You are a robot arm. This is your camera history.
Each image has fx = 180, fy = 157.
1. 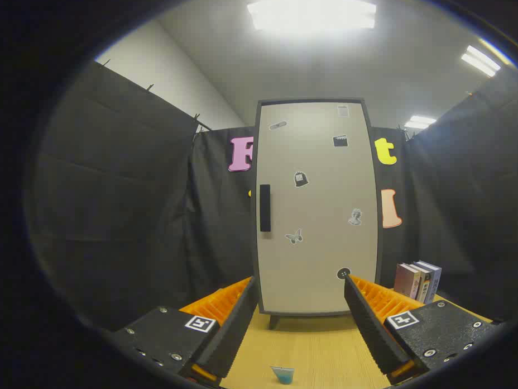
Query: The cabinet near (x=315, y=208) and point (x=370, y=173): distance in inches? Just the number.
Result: 7.4
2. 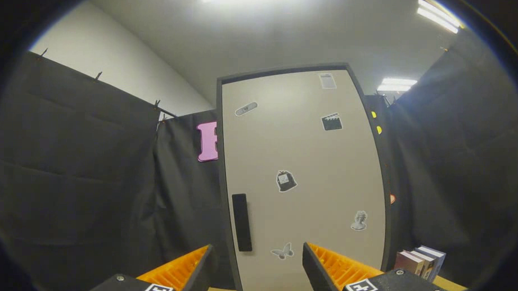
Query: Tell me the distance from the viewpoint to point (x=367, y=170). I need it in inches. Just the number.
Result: 13.1
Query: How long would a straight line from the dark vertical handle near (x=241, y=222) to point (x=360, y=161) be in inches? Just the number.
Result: 11.2
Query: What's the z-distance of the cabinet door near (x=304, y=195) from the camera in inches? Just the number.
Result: 13.6
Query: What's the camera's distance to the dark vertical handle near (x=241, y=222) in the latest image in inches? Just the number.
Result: 13.3
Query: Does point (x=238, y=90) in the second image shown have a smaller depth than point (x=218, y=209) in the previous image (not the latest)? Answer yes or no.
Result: Yes.
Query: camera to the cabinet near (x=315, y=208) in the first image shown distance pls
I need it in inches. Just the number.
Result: 18.2
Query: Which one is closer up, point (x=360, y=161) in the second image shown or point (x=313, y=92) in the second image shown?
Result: point (x=360, y=161) in the second image shown
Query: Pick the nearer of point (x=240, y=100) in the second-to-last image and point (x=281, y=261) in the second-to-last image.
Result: point (x=281, y=261) in the second-to-last image
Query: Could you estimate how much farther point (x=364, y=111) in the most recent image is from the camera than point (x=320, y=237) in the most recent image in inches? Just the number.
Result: 2.2
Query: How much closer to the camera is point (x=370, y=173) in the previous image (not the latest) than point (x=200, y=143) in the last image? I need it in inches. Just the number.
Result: 35.4
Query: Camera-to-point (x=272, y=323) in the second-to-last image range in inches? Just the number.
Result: 19.8
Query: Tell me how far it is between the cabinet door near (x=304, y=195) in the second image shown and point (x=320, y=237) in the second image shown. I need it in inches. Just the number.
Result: 4.3
